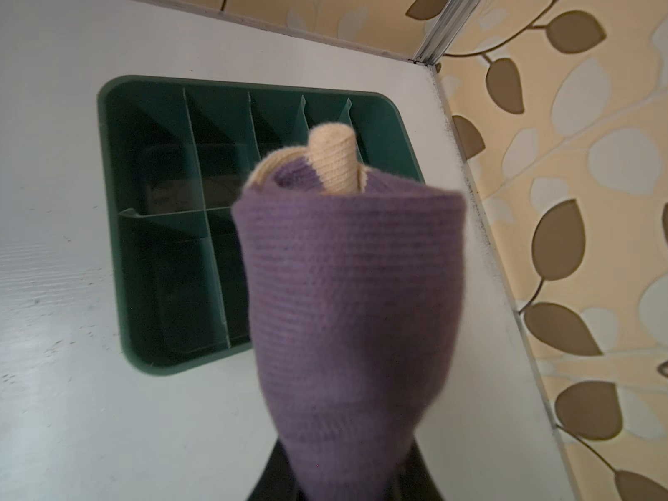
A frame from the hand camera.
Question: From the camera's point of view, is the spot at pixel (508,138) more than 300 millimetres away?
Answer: Yes.

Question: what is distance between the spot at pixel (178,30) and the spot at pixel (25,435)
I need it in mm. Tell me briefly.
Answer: From the spot at pixel (178,30) to the spot at pixel (25,435) it is 433 millimetres.

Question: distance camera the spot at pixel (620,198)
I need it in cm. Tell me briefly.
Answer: The distance between the lens and the spot at pixel (620,198) is 33.5 centimetres.

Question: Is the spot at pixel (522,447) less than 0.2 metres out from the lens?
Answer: No.

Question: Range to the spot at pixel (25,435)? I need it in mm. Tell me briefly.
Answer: From the viewpoint of this photo, the spot at pixel (25,435) is 225 millimetres away.

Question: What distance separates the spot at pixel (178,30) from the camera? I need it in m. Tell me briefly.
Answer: From where the picture was taken, the spot at pixel (178,30) is about 0.372 metres away.

